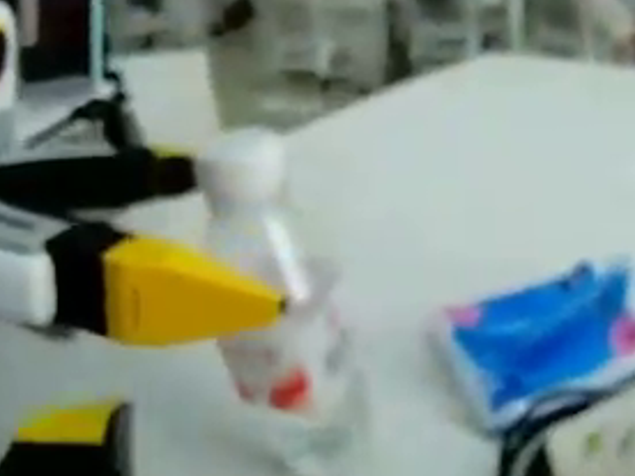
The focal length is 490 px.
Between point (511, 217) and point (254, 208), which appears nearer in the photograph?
point (254, 208)

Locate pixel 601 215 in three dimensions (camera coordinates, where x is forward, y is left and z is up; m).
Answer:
(0.396, -0.260, 0.018)

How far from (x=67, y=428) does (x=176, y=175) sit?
156 mm

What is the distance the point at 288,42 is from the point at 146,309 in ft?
10.414

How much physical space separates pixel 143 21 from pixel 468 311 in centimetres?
515.6

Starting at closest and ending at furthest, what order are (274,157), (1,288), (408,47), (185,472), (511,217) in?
1. (1,288)
2. (274,157)
3. (185,472)
4. (511,217)
5. (408,47)

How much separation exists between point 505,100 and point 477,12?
7.768 ft

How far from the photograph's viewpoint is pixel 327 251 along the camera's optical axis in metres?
0.434

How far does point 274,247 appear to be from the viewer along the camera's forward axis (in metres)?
0.181

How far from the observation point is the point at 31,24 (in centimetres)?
65.6

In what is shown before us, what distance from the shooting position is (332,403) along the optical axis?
211 millimetres

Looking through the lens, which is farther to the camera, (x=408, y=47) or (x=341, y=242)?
(x=408, y=47)

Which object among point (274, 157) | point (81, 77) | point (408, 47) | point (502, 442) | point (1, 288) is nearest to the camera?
point (1, 288)

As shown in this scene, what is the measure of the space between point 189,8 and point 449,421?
5.447 m

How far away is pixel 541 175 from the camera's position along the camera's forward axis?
1.585 feet

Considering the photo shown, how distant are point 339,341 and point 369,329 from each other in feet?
0.437

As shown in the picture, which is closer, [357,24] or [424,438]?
[424,438]

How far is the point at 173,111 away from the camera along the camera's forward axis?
1.938m

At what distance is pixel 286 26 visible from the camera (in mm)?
2980

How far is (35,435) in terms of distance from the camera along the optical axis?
3.43 inches

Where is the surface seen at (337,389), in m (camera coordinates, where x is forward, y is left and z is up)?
(0.209, -0.007, -0.067)

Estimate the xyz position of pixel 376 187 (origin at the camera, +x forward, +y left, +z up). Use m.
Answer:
(0.529, -0.064, 0.055)

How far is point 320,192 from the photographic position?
21.41 inches
